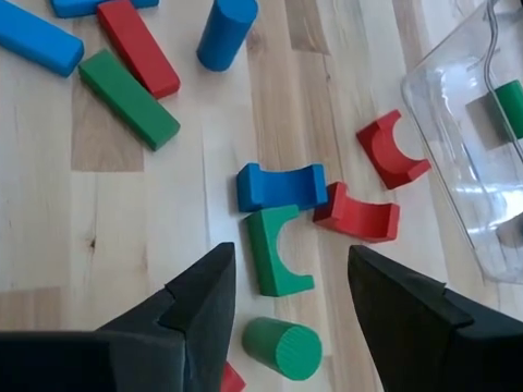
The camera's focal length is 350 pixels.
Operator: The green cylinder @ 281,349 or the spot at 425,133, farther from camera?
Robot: The spot at 425,133.
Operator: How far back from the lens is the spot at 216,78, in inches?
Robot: 11.2 in.
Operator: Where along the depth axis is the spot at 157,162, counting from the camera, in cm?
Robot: 25.4 cm.
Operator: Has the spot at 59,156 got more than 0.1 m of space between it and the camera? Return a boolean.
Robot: True
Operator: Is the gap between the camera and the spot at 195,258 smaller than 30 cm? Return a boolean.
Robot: True
